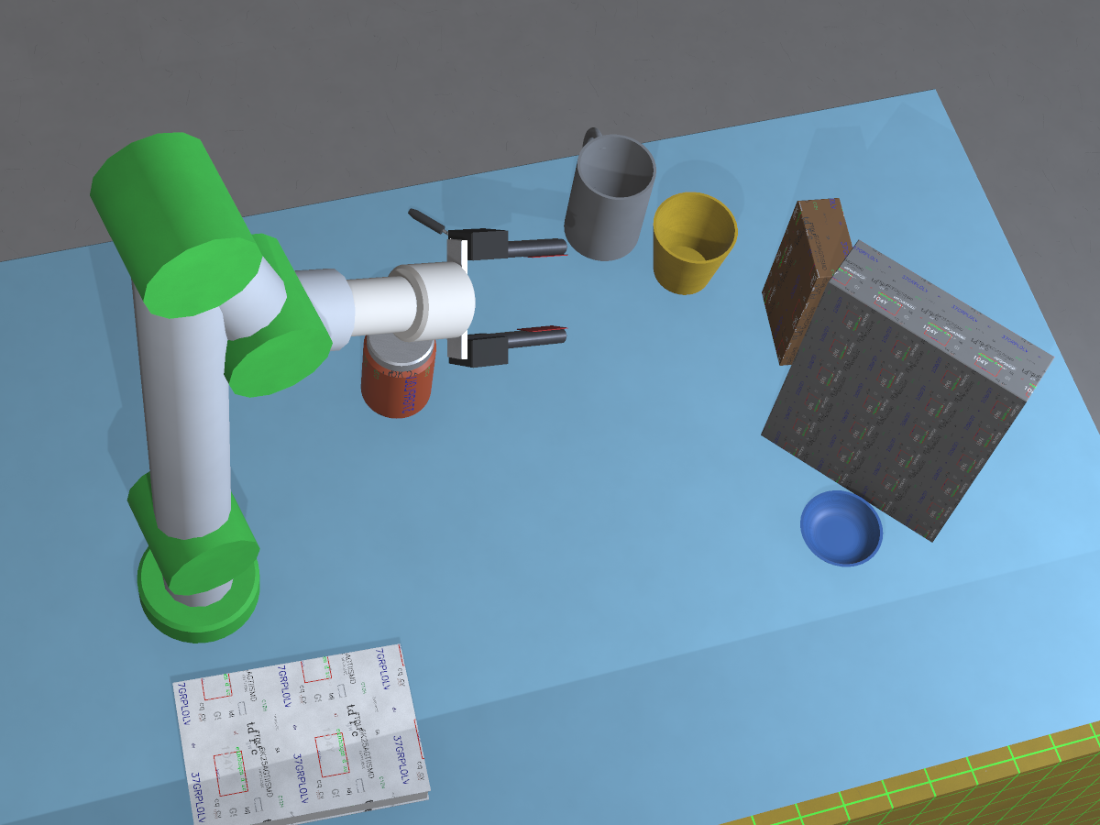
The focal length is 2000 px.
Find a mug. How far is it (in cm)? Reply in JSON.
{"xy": [603, 215], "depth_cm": 205.2}
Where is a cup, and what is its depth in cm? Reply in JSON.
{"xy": [691, 241], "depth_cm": 213.3}
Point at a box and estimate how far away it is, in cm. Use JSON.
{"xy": [804, 270], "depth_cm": 197.6}
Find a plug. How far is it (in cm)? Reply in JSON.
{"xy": [427, 221], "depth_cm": 211.3}
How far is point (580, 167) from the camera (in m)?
2.08
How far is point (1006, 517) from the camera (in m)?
2.03
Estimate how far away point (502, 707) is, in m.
1.87
